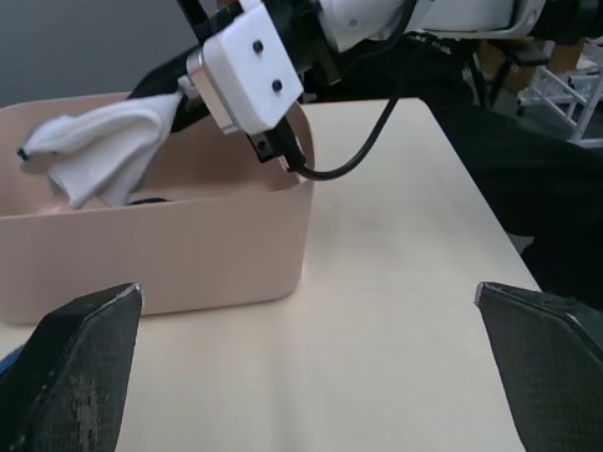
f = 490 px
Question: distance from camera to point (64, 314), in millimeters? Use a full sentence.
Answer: From the viewpoint of this photo, point (64, 314) is 73 mm away.

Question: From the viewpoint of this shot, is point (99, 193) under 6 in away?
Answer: no

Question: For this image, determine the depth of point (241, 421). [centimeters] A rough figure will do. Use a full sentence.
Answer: From where the picture was taken, point (241, 421) is about 27 cm away.

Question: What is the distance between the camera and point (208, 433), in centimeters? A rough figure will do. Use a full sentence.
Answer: Point (208, 433) appears at a camera distance of 26 cm.

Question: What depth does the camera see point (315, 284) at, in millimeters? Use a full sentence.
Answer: Point (315, 284) lies at roughly 354 mm from the camera.

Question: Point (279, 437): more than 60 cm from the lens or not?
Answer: no

